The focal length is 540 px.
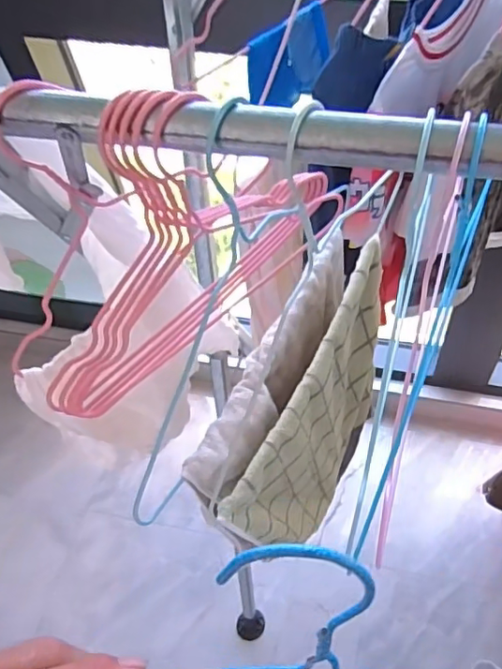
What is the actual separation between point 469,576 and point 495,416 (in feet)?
1.53

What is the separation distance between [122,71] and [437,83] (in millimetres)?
849

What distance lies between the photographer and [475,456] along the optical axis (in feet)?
4.82

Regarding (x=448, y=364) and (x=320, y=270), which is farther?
(x=448, y=364)

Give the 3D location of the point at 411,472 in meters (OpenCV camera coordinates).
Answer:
(0.471, 0.408, 1.492)

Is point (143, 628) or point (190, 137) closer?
point (190, 137)

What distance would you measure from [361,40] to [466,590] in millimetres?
1224

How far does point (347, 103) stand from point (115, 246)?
0.34 metres

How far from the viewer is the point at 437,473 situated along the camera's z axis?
148.0 cm

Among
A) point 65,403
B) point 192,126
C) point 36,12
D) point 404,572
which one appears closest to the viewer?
point 192,126

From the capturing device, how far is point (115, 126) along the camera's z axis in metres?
0.35

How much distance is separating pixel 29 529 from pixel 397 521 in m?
1.09

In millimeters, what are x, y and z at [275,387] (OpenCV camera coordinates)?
(27, 58, 553)

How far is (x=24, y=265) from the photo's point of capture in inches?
72.16

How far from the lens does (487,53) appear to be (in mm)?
598

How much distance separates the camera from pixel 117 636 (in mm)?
1334

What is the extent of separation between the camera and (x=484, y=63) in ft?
1.97

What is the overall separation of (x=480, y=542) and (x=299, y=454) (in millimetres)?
1095

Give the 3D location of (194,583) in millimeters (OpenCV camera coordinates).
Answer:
(-158, 695, 1429)

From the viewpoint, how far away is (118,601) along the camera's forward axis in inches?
55.44

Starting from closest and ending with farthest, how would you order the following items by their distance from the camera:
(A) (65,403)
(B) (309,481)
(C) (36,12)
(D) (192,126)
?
(D) (192,126) → (A) (65,403) → (B) (309,481) → (C) (36,12)

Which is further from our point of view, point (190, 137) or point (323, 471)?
point (323, 471)

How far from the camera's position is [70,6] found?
1.18 m
